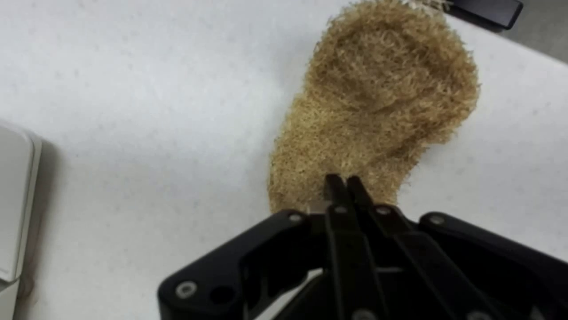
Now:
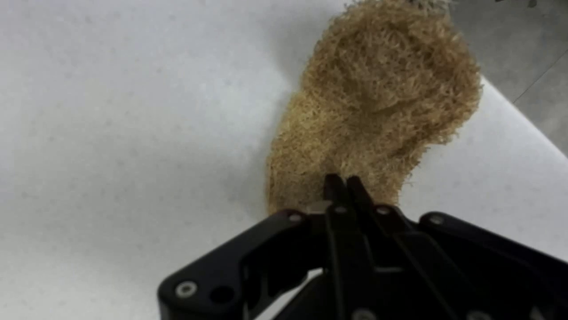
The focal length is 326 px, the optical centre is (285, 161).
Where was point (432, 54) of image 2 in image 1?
moved
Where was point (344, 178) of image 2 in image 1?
moved
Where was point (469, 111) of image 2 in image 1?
moved
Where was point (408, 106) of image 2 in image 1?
moved
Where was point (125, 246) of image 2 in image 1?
out of view
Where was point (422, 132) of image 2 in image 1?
moved
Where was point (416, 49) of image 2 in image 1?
moved
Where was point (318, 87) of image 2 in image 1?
moved
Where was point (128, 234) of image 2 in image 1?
out of view
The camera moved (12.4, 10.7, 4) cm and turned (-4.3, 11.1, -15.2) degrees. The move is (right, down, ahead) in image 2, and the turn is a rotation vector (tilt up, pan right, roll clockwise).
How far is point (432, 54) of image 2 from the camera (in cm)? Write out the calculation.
Same point in image 1: it moved, so can't triangulate
Depth ≈ 15.0 cm
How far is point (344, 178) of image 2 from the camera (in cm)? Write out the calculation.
Same point in image 1: it moved, so can't triangulate
Depth ≈ 17.1 cm
